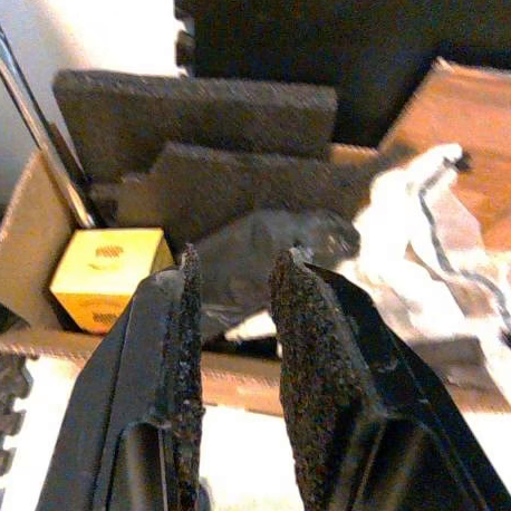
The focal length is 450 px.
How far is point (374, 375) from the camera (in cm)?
6.4
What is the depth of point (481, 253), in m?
0.350
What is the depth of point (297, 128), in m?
0.356
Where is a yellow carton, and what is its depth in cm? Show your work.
Location: (105, 262)
Edge pixels: (65, 308), (142, 228)
Apparent size = √((142 − 65)² + (308 − 228)²) = 111 px
Real size ≈ 10.6 cm
Depth = focal length × real size ÷ apparent size = 450 × 10.6 ÷ 111 = 43.0 cm
